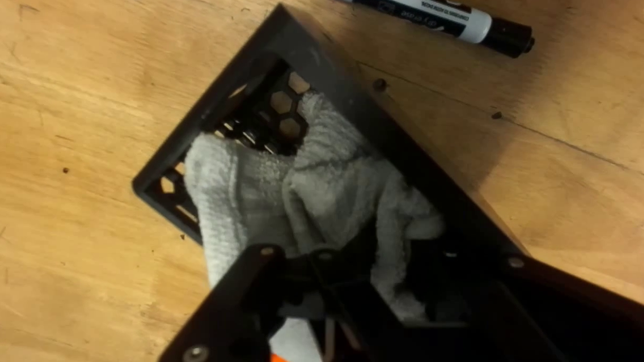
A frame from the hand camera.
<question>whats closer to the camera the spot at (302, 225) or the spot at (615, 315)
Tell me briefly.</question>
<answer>Closer: the spot at (615, 315)</answer>
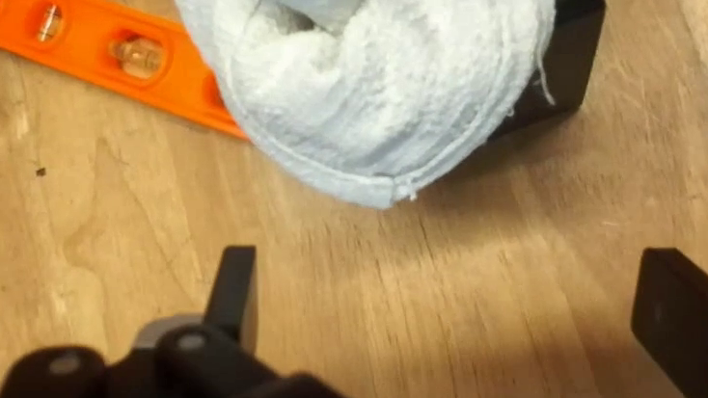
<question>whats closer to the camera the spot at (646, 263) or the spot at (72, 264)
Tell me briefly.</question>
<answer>Closer: the spot at (646, 263)</answer>
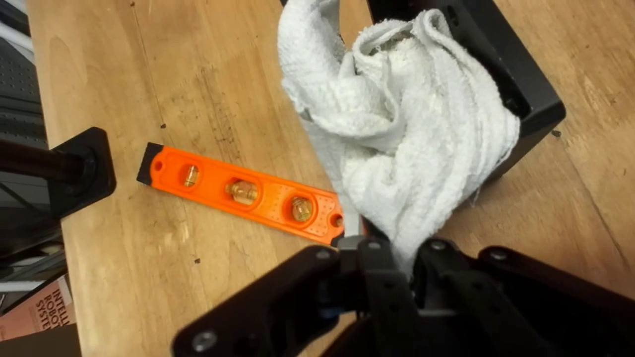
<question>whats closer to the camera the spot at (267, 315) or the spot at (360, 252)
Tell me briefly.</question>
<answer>Closer: the spot at (267, 315)</answer>
